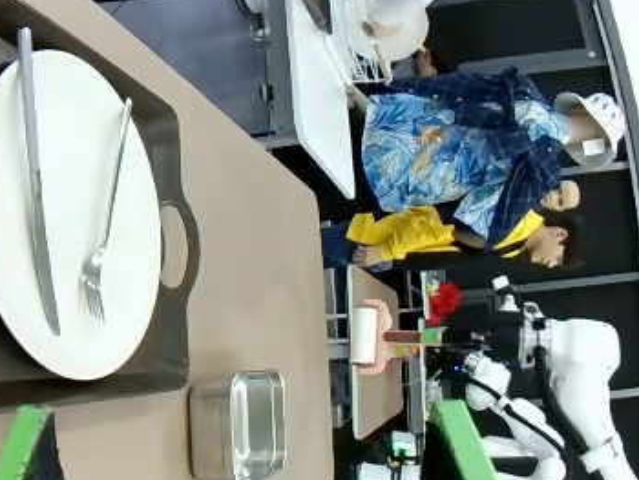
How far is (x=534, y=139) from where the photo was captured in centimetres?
197.7

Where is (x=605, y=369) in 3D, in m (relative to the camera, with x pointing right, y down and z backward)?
(0.471, 0.208, -1.007)

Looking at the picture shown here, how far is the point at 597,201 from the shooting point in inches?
179.80

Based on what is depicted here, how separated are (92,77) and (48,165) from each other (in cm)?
9.7

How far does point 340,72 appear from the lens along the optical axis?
1.794 metres

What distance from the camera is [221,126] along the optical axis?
87.1 centimetres

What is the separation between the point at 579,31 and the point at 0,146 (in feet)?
17.054

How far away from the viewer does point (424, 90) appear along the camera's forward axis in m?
2.107

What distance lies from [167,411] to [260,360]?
286 millimetres

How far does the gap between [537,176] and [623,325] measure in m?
2.999

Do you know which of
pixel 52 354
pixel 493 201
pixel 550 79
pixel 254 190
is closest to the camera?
pixel 52 354

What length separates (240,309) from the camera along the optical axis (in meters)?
0.859

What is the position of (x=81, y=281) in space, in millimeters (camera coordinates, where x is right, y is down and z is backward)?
(-185, 33, -494)

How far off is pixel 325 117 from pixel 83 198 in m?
1.139

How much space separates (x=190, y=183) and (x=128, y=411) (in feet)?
0.957

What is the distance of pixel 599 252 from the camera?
14.866 feet

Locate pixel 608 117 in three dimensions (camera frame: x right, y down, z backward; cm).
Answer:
(94.5, -38.8, -199.5)

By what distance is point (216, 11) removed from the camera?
2.829 metres

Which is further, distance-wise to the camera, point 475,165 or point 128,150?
point 475,165

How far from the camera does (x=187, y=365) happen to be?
0.636 meters

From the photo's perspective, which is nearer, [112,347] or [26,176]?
[26,176]

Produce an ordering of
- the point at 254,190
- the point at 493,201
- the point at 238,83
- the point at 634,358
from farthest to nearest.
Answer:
1. the point at 634,358
2. the point at 238,83
3. the point at 493,201
4. the point at 254,190

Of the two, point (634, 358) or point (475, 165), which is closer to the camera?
point (475, 165)
